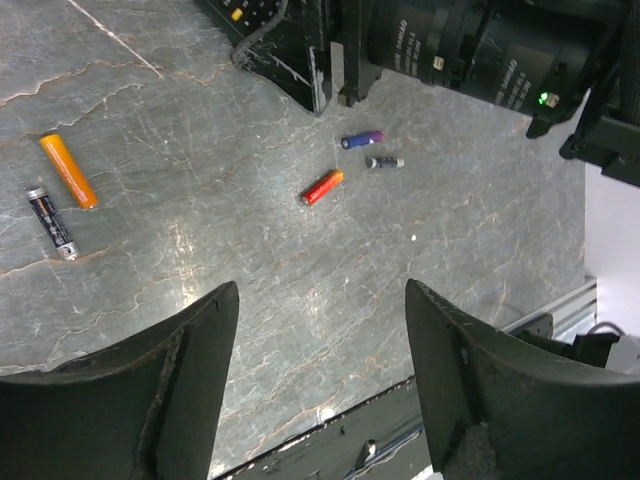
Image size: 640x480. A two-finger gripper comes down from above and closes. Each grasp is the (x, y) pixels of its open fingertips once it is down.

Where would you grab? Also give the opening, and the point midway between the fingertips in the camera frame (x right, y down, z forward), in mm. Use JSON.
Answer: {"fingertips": [[18, 102], [112, 234]], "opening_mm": 84, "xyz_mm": [-148, -39, 224]}

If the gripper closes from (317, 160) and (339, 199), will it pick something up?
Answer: Yes

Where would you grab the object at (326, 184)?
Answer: [[311, 170], [328, 203]]

